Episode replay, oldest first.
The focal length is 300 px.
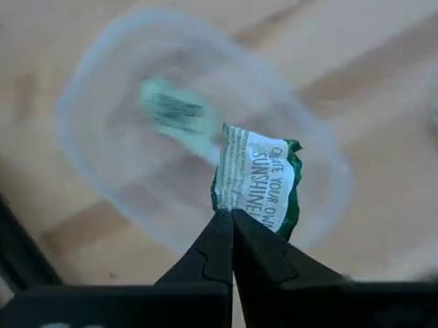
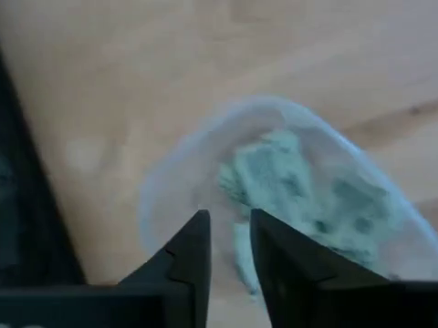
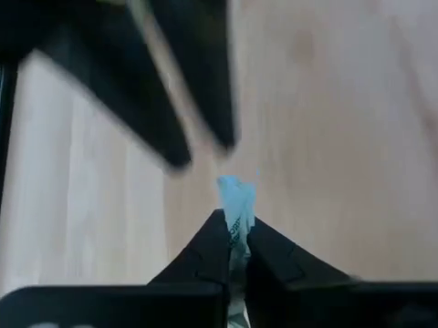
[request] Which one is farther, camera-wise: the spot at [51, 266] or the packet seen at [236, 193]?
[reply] Depth comparison of the spot at [51, 266] and the packet seen at [236, 193]: the farther is the spot at [51, 266].
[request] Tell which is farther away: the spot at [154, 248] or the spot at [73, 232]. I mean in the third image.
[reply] Of the spot at [154, 248] and the spot at [73, 232], the one farther from the camera is the spot at [73, 232].
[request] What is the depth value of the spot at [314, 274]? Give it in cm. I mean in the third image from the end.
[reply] The spot at [314, 274] sits 6.2 centimetres from the camera.
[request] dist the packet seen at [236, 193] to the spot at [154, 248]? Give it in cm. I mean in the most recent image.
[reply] The packet seen at [236, 193] and the spot at [154, 248] sit about 17.9 centimetres from each other.
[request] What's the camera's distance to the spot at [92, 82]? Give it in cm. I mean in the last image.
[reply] In camera coordinates, the spot at [92, 82] has a depth of 9.0 centimetres.
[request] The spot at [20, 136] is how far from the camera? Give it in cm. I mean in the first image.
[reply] The spot at [20, 136] has a depth from the camera of 18.6 centimetres.
